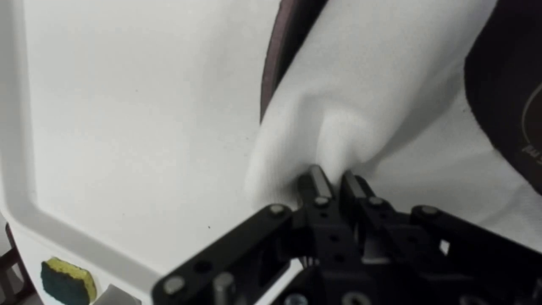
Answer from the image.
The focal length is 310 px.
Need the farther of the surface at <146, 246> and the sponge seen at <67, 279> from the camera.
Answer:
the sponge seen at <67, 279>
What depth would a depth sensor at the camera report for the surface at <397, 234>?
Answer:
approximately 10.1 centimetres
Which has the lower depth value, the surface at <340, 95> or the surface at <139, 197>?
Answer:
the surface at <340, 95>
Let me know the depth of the surface at <260, 26>.
Answer:
approximately 19.6 centimetres
How much more remote from the camera is the surface at <186, 214> than the surface at <256, 240>?
Answer:
approximately 17.8 centimetres
Can you measure the sponge seen at <67, 279> to the surface at <186, 214>?
Answer:
approximately 21.5 centimetres
